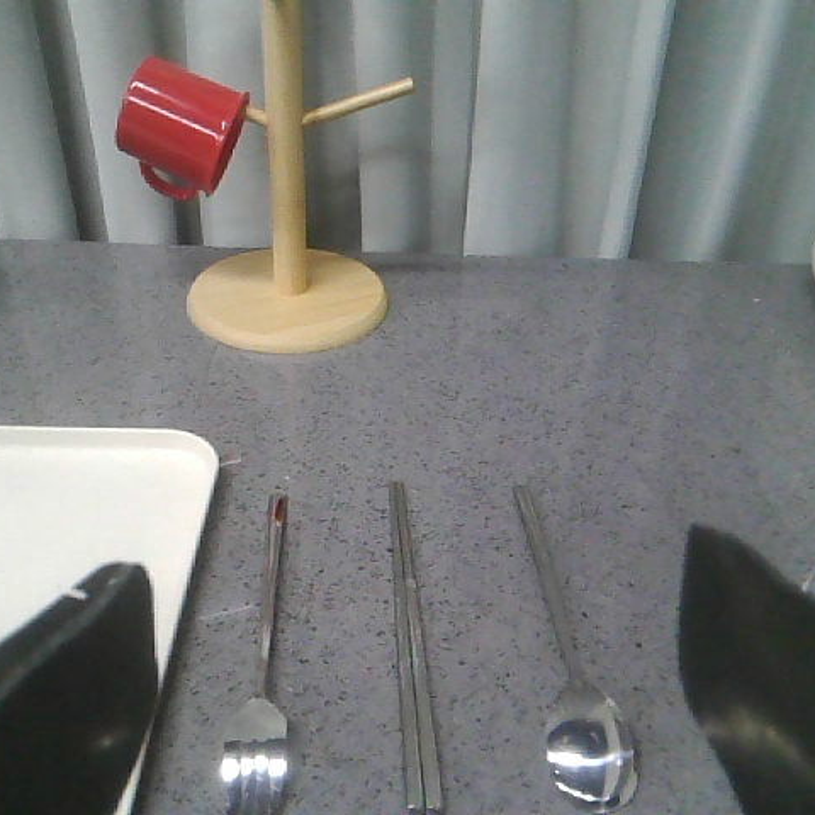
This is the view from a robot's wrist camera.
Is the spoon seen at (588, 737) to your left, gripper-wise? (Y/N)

N

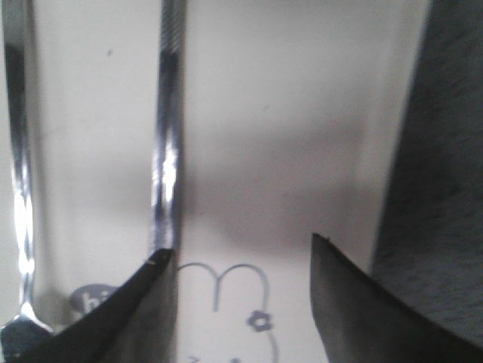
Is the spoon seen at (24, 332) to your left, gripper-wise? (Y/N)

Y

